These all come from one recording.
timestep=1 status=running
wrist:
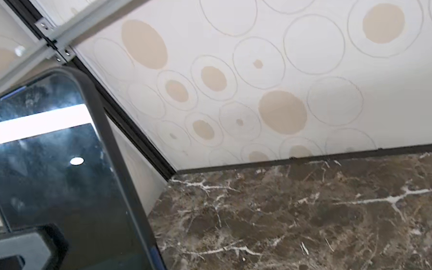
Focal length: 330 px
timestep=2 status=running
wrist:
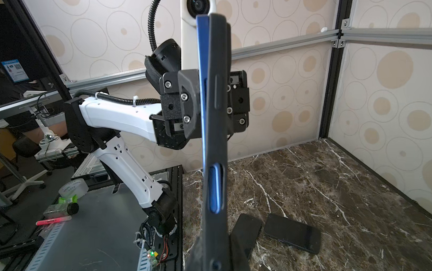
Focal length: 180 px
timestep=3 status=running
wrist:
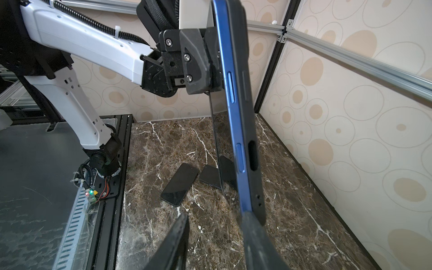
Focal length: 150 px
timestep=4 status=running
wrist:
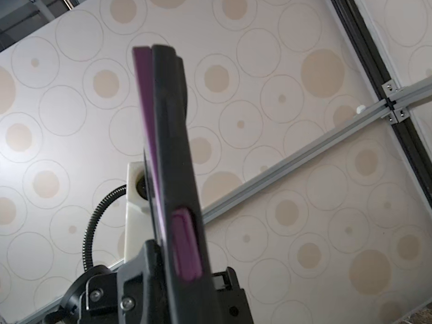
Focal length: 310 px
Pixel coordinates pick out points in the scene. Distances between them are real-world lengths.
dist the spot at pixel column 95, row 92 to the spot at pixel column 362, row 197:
26.3 inches
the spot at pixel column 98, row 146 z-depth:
27.9 inches
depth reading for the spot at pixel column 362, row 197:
29.5 inches
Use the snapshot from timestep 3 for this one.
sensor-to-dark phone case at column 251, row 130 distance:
3.7 inches
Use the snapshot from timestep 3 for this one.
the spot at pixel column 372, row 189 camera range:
18.9 inches
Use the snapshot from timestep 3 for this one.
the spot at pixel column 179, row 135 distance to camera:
27.7 inches
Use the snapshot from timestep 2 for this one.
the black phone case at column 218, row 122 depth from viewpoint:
3.2 inches
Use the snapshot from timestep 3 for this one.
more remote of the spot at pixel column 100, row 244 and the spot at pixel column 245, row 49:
The spot at pixel column 100, row 244
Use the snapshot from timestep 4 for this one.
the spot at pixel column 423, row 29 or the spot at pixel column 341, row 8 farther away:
The spot at pixel column 341, row 8
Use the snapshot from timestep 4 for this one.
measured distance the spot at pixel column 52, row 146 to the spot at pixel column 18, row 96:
4.9 inches
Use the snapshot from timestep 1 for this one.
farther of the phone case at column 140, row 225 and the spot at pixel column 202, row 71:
The spot at pixel column 202, row 71
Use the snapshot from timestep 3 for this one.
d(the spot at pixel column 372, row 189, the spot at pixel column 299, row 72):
19.2 inches
